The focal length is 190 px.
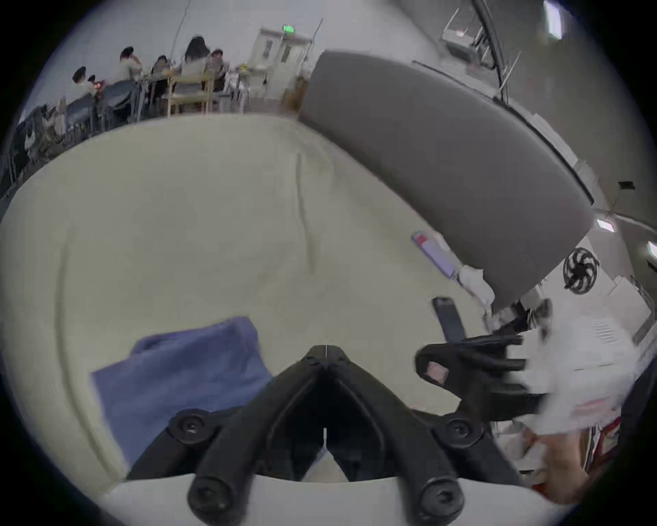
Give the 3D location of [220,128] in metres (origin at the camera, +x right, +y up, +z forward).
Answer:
(-0.493, 0.619, 0.659)

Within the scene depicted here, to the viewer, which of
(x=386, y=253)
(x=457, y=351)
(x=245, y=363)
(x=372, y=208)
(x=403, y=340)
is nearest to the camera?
(x=457, y=351)

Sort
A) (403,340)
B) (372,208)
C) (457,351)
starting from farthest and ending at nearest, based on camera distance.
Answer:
(372,208) > (403,340) > (457,351)

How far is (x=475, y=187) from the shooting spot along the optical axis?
1.539 ft

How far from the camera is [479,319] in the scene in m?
0.443

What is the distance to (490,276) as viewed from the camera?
499mm

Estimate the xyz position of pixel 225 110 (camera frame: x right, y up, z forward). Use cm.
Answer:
(-175.3, 259.8, 231.4)

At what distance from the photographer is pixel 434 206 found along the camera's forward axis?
1.976 ft

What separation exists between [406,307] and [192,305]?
0.378m

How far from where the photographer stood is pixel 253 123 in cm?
82.3

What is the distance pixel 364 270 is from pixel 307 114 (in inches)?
40.74

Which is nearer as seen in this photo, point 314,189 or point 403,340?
point 403,340

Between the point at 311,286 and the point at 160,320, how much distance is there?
23.9 centimetres

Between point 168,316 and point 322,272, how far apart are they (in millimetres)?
260

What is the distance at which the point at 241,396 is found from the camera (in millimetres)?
178

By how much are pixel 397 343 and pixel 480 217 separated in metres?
0.498

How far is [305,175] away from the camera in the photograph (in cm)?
57.0

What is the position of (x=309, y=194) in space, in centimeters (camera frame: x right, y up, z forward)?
(-5.2, 18.7, 50.2)

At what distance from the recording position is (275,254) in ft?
1.096

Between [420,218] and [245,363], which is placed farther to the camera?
[420,218]

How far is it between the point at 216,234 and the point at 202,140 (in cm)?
53.6

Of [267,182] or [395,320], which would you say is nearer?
[395,320]

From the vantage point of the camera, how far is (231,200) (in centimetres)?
38.0
